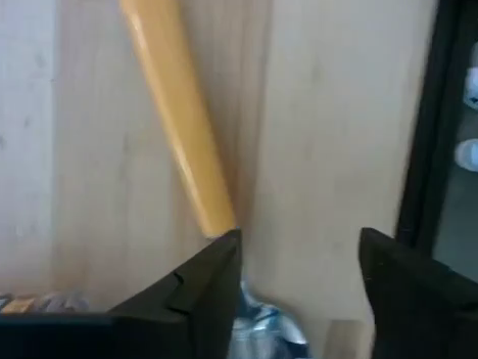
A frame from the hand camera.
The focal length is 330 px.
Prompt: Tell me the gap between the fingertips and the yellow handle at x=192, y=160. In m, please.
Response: 0.050 meters.

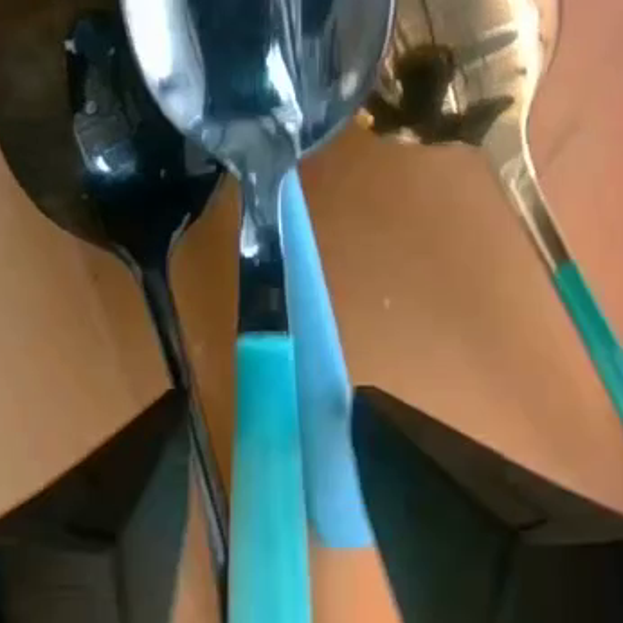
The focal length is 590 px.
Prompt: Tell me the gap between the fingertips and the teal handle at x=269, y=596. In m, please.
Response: 0.030 meters.

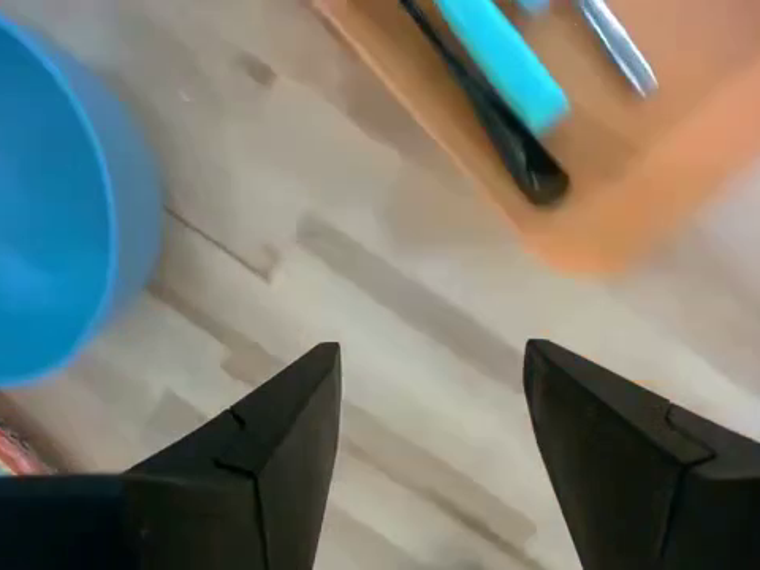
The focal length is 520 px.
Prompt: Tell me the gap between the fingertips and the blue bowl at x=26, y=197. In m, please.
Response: 0.254 meters.

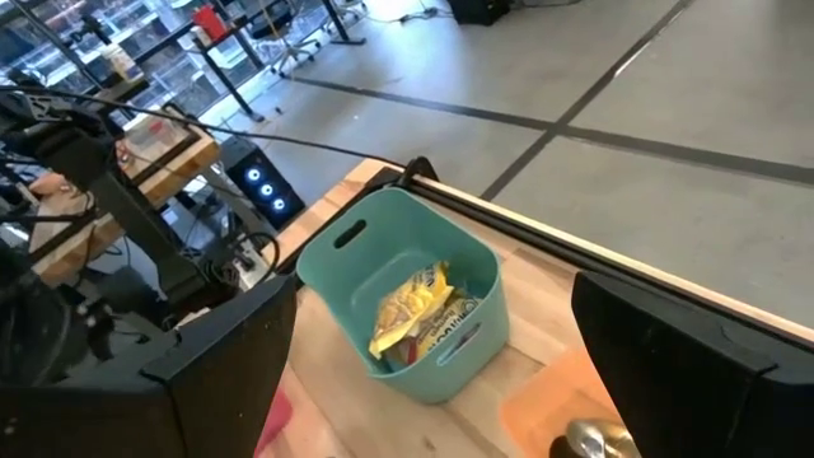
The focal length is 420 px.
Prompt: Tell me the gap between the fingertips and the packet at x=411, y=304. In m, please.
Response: 0.383 meters.

